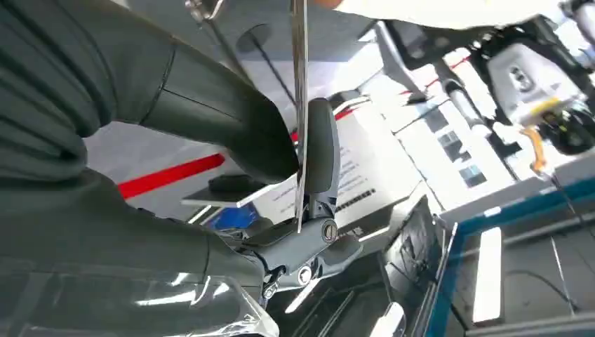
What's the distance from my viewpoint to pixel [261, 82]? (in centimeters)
314.2 centimeters from the camera.
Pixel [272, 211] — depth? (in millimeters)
6767 millimeters, roughly.
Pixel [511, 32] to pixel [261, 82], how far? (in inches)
It's about 87.0 inches.
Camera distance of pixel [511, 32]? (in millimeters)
Maybe 1472 millimeters.
